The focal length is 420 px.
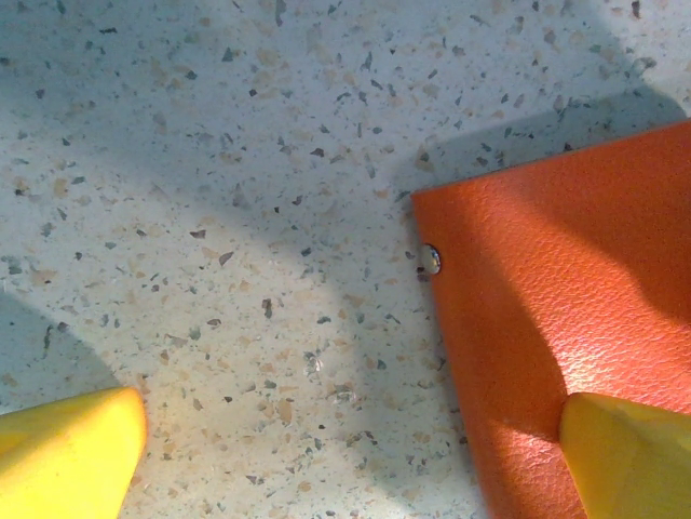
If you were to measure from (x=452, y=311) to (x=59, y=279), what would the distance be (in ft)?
0.280

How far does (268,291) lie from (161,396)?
0.034 metres

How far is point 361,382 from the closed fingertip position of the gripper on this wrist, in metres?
0.008

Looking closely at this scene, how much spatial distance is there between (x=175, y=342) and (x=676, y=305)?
4.34 inches

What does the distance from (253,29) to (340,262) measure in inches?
2.03

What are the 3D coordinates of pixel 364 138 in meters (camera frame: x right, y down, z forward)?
(0.004, -0.026, 0.090)

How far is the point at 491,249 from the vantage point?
87 mm

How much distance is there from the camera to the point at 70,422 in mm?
71

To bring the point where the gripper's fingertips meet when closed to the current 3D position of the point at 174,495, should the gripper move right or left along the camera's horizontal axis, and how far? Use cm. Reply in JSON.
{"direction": "left", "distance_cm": 4.1}

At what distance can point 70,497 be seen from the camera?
69 mm

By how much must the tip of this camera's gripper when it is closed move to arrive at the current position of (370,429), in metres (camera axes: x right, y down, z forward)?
(0.005, 0.006, 0.006)

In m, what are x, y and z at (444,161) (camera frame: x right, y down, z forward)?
(0.022, -0.021, 0.092)

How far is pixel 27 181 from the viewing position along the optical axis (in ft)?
0.283

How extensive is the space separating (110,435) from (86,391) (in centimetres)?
1.8

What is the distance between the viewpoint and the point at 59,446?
0.218 ft

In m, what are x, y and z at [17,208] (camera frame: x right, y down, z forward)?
(-0.068, -0.011, 0.087)

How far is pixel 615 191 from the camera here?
0.087 m

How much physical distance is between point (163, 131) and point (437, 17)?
0.062 meters

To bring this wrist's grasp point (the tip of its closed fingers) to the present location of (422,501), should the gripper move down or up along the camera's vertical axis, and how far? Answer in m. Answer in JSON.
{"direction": "down", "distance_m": 0.025}

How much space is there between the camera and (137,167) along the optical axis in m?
0.088

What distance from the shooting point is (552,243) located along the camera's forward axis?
87 millimetres

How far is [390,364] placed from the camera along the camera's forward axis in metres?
0.098
